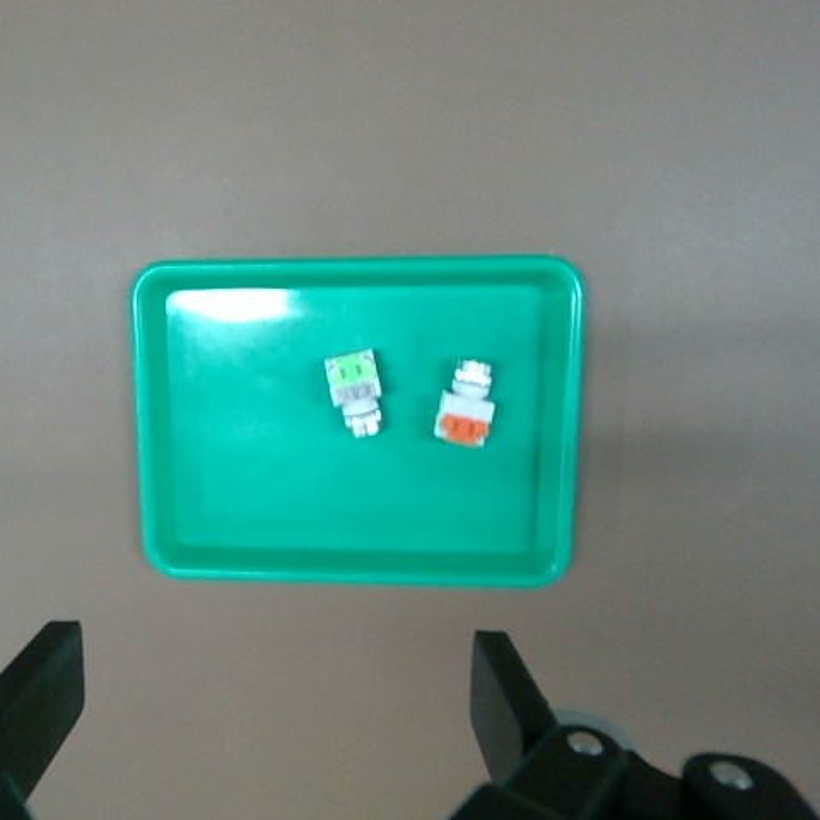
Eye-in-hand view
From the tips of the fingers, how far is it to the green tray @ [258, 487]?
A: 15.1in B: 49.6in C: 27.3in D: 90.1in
A
